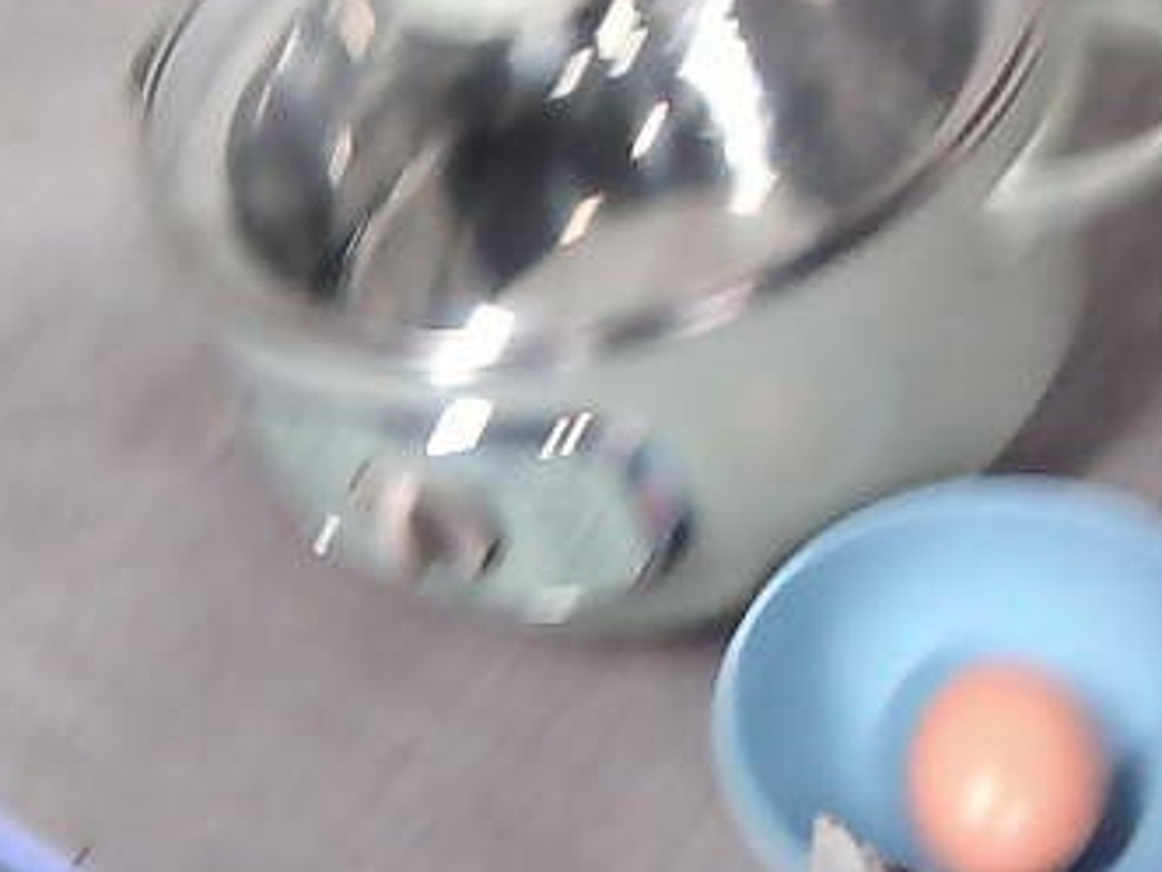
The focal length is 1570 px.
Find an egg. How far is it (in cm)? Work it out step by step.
Pixel: (1006, 772)
Edge pixels: (908, 779), (1111, 779)
Span in pixels = 1111 − 908 = 203 px
Physical span ≈ 4.5 cm
Depth = focal length × physical span ÷ span in pixels = 1570 × 4.5 ÷ 203 = 34.8 cm
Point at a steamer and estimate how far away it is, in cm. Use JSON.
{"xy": [656, 176], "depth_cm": 50.1}
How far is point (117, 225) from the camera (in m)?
0.645
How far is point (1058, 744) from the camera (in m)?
0.364
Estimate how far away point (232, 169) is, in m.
0.442
